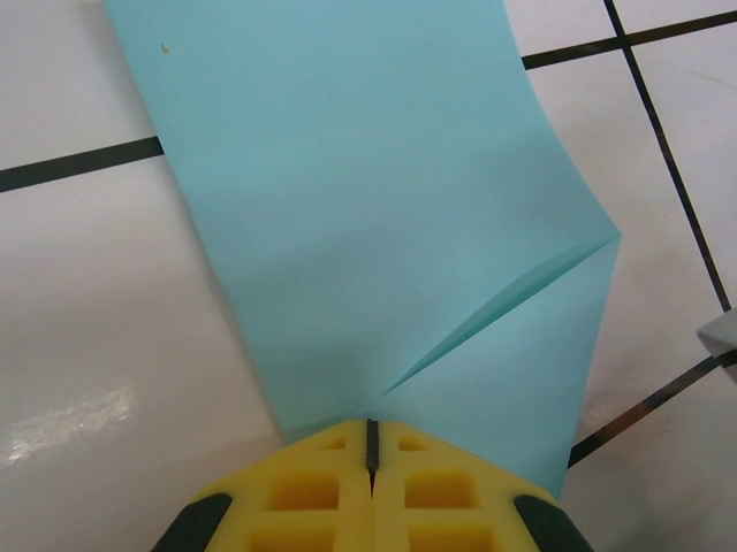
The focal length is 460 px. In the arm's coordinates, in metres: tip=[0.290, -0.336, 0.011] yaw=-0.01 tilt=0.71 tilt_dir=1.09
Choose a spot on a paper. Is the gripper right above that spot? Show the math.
Paper: at (408, 240)
Spot straight below the gripper: (367, 441)
Error right in the image ≈ 0.011 m
Error up in the image ≈ 0.044 m
Image right, in the arm's axes = (cos(yaw), sin(yaw)) = (cos(-0.01), sin(-0.01)) = (1.000, -0.010)
Image up, in the arm's axes = (-sin(yaw), cos(yaw)) = (0.010, 1.000)
Move = error right × image right + error up × image up = 0.011 × (1.000, -0.010) + 0.044 × (0.010, 1.000) = (0.011, 0.044) m
Target = tip + move = (0.290, -0.336) + (0.011, 0.044) = (0.301, -0.292) m
Length of the move = √(0.011² + 0.044²) = 0.045 m
Lined up (within 0.02 m)? 0.045 ≥ 0.02, so no
